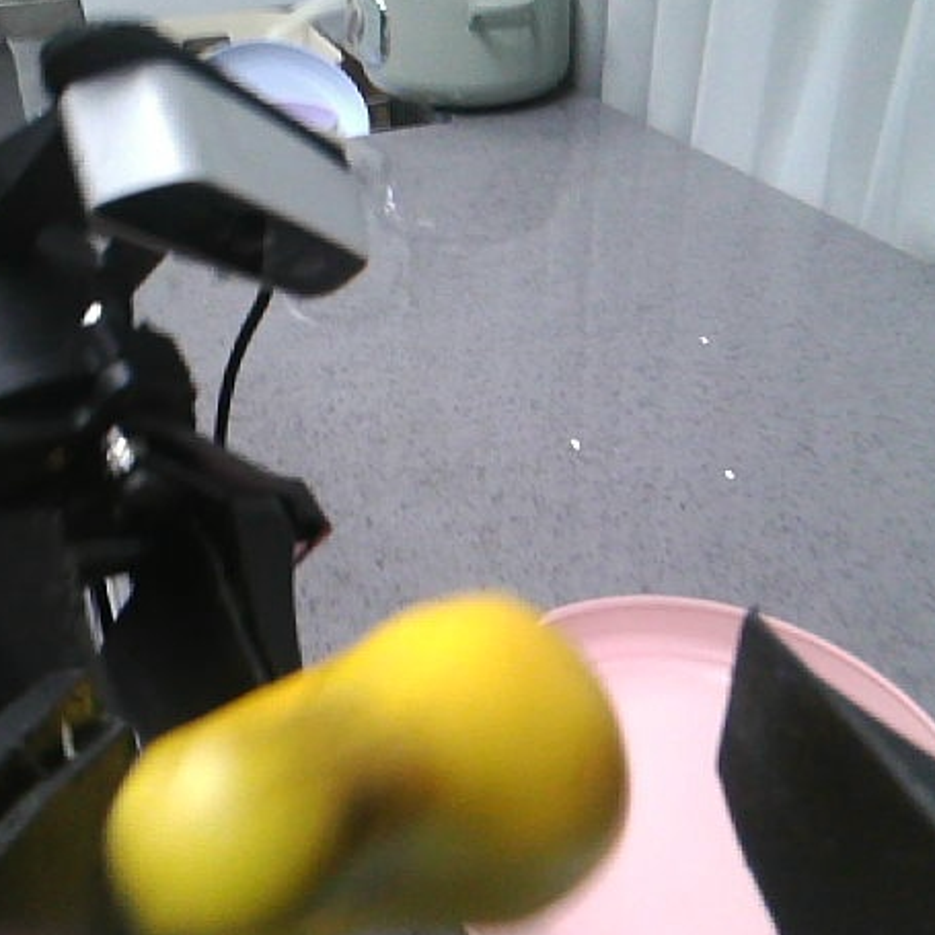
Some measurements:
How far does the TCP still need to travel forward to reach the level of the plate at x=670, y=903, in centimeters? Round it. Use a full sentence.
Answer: To be level with the plate at x=670, y=903, the gripper must still advance 17cm.
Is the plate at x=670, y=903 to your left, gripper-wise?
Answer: No.
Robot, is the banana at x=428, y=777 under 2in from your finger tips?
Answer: Yes.
